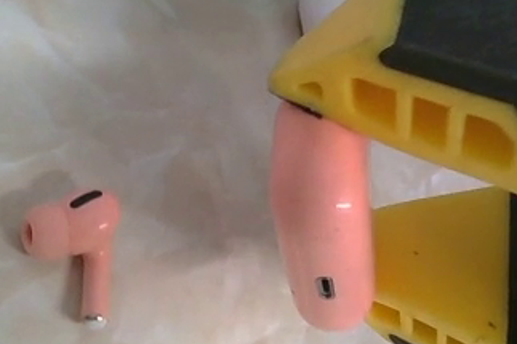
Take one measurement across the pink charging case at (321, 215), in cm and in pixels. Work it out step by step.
True size ≈ 2.1 cm
Edge pixels: (273, 217), (371, 213)
Size in pixels = √((371 - 273)² + (217 - 213)²) = 98 px
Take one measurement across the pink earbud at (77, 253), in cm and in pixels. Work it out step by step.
True size ≈ 2.0 cm
Edge pixels: (24, 247), (110, 258)
Size in pixels = √((110 - 24)² + (258 - 247)²) = 87 px
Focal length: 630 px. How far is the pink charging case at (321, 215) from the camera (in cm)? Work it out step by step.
Distance from the camera = focal length × true size / size in pixels = 630 × 2.1 / 98 = 13.5 cm
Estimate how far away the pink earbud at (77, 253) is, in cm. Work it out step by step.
Distance from the camera = focal length × true size / size in pixels = 630 × 2.0 / 87 = 14.5 cm
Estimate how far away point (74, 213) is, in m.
0.14
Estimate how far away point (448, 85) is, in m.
0.11
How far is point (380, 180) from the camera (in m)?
0.29
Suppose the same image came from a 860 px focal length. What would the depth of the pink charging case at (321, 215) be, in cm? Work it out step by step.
Distance from the camera = focal length × true size / size in pixels = 860 × 2.1 / 98 = 18.4 cm
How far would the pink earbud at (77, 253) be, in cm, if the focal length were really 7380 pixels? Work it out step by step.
Distance from the camera = focal length × true size / size in pixels = 7380 × 2.0 / 87 = 169.7 cm
